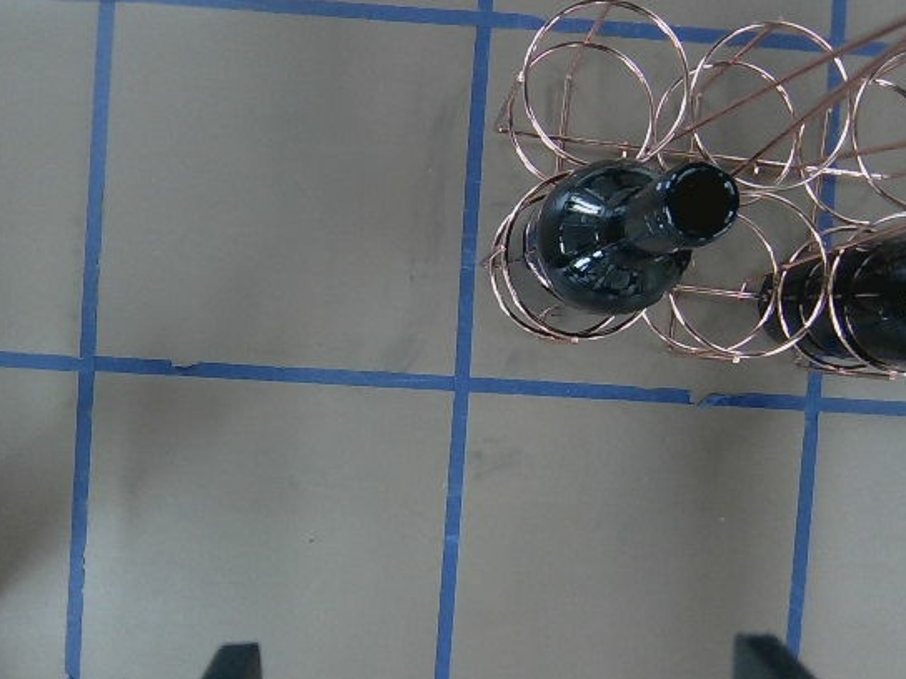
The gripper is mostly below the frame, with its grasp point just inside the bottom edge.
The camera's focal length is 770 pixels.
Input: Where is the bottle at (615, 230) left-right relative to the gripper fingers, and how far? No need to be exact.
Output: 0.06 meters to the right
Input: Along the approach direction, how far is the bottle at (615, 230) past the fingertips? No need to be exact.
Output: Around 0.17 meters
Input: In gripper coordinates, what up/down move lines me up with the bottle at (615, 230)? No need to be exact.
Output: 0.10 meters up
